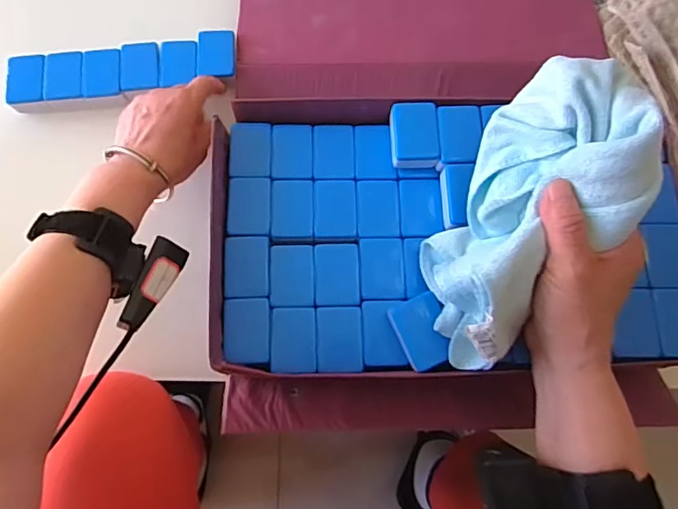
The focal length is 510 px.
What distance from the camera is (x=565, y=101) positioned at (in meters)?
0.310

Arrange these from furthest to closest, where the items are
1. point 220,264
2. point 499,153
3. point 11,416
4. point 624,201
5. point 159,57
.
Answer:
point 159,57
point 220,264
point 499,153
point 624,201
point 11,416

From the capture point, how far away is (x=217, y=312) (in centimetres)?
38.3

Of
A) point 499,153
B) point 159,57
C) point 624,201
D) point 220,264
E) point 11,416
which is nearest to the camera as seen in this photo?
point 11,416

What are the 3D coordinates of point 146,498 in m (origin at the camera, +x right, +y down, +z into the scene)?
(-0.140, 0.175, 0.383)

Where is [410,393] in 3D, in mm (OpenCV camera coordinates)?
(59, 115, 444)

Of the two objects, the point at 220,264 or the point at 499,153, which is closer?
the point at 499,153

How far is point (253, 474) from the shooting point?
2.661ft

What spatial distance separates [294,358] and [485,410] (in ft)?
0.522

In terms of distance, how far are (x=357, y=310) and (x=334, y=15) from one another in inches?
11.98

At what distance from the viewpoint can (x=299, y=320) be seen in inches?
15.97

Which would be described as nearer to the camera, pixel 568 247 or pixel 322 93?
pixel 568 247

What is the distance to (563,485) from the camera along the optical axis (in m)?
0.327

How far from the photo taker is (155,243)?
390 millimetres

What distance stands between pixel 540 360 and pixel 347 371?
5.45 inches

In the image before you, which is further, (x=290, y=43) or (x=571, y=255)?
(x=290, y=43)

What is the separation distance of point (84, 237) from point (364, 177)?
22.1 centimetres

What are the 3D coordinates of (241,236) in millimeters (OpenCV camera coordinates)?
(-81, -16, 418)

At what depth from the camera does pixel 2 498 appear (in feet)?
0.832

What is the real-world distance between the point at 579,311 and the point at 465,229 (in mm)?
99

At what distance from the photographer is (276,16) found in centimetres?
49.6

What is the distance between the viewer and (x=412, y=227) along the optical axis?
425 millimetres

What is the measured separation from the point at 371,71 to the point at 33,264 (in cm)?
34.0
